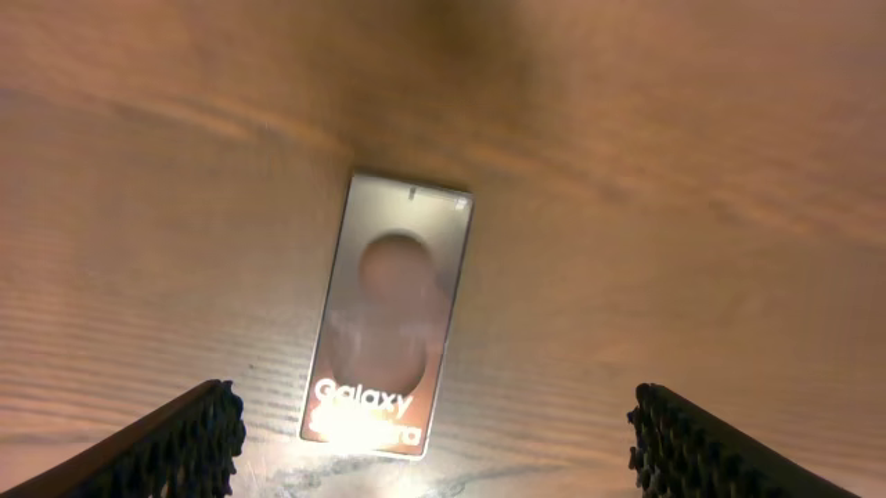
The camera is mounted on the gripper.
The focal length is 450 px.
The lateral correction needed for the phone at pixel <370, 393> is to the left.
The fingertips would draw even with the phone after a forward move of 5.2 inches.
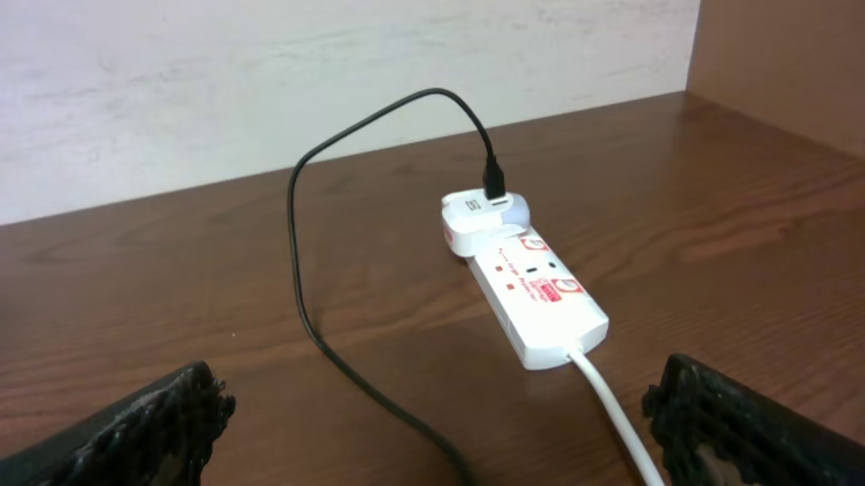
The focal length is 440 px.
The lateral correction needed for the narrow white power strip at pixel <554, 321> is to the right.
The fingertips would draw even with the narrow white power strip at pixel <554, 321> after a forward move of 6.4 inches.
